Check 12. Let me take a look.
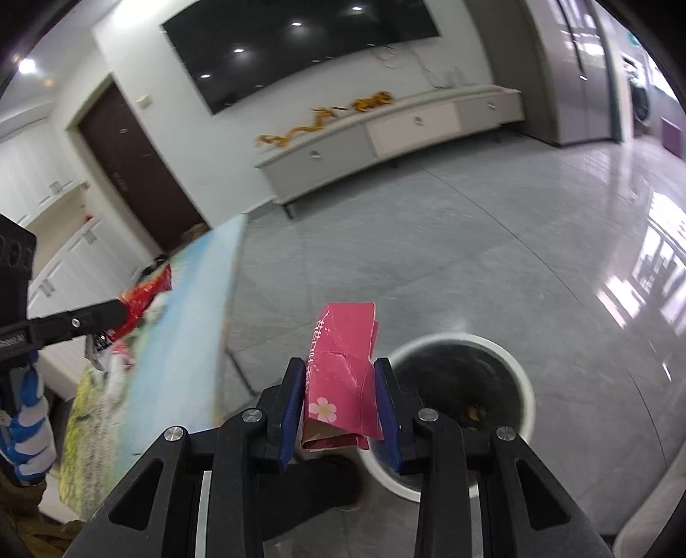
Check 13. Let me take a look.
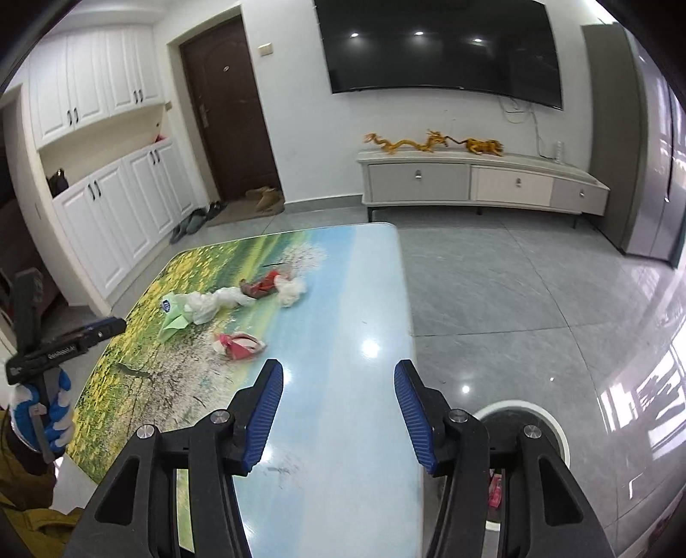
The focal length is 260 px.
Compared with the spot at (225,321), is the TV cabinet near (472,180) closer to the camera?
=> no
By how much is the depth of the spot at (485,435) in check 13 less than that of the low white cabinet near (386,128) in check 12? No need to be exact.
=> 118 cm
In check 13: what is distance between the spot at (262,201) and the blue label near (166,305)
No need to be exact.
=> 189 cm
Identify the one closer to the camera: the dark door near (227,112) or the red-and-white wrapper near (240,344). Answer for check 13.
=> the red-and-white wrapper
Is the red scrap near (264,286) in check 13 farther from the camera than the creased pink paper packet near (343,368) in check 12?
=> yes
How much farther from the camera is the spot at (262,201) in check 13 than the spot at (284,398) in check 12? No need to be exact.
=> 196 cm
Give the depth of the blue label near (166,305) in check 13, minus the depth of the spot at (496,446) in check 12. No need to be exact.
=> 32 cm
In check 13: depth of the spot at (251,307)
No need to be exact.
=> 40 cm
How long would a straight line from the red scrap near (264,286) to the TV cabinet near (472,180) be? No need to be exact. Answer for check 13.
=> 139 cm
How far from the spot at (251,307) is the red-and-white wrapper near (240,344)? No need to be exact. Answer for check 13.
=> 10 cm
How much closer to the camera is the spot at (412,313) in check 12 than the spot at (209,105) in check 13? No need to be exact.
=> 105 cm
